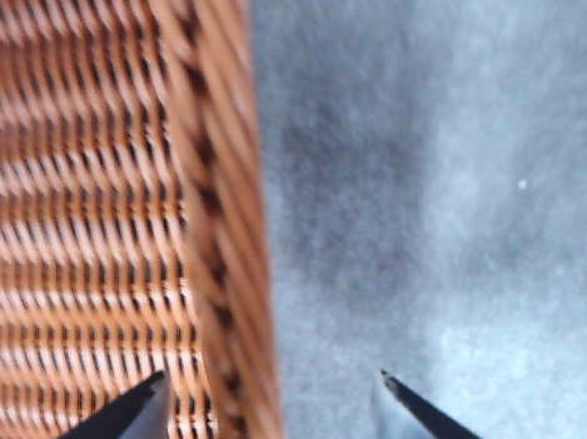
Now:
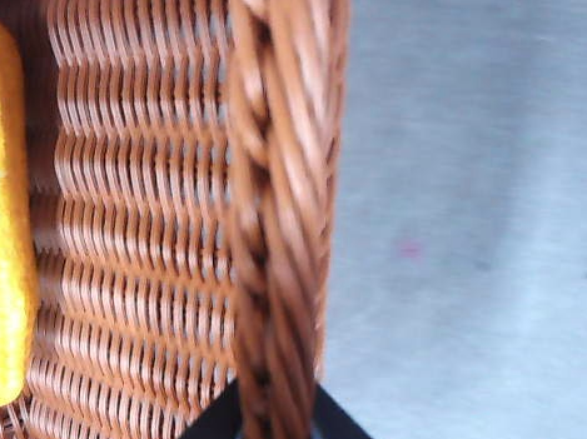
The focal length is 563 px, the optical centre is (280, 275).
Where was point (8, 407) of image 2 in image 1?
out of view
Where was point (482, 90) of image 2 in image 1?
[438, 276]
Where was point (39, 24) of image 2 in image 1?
out of view
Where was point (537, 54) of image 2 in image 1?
[534, 206]
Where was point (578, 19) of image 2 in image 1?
out of view
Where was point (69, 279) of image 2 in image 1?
out of view
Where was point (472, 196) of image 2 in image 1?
out of view
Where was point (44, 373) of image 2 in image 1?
out of view
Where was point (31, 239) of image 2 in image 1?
out of view
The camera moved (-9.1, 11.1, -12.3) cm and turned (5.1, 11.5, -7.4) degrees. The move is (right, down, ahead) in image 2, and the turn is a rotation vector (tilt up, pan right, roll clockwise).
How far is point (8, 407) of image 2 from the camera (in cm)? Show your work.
In image 1: out of view, so can't triangulate
Depth ≈ 24.0 cm
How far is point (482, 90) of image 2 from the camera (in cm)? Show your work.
In image 1: (438, 276)
Lens distortion: small
Without the rotation = (438, 276) rotated by (-5.1, -11.5, 7.4) degrees = (317, 338)
Parallax in y = 338 - 90 = 248 px
Pixels from centre = 338 - 275 = 63 px
Depth = (focal length × move down - pixels from centre × move ahead) / parallax = (563 × 11.1 - 63 × (-12.3)) / 248 = (6249.3 - (-774.9)) / 248 = 7024.2 / 248 = 28.3 cm
